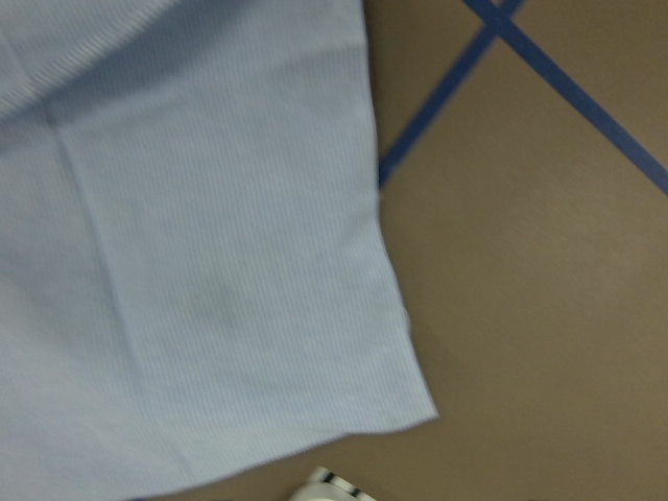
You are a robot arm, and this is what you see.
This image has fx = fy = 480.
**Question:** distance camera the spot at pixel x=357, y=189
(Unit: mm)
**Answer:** 262

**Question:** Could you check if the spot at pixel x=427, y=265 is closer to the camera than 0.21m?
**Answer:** no

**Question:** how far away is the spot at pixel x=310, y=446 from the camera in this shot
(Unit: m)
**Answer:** 0.290

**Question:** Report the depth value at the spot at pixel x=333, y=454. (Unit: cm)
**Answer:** 29.3

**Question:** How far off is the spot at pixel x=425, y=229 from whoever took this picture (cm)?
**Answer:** 27.2

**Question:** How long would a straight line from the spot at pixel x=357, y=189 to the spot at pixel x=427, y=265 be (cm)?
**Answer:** 6.0

